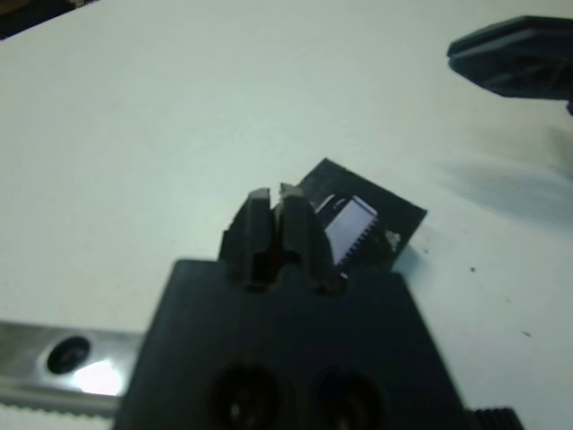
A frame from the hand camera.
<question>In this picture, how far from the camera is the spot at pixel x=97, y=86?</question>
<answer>Maybe 21.2 cm.</answer>
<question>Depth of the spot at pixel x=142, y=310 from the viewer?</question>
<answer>Maybe 11.3 cm.</answer>
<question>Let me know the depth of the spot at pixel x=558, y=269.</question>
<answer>Approximately 11.1 cm.</answer>
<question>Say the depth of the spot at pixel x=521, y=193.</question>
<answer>Roughly 13.4 cm from the viewpoint.</answer>
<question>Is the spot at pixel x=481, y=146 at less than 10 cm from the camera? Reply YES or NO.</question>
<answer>NO</answer>
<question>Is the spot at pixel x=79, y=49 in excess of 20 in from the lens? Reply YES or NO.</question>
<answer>NO</answer>
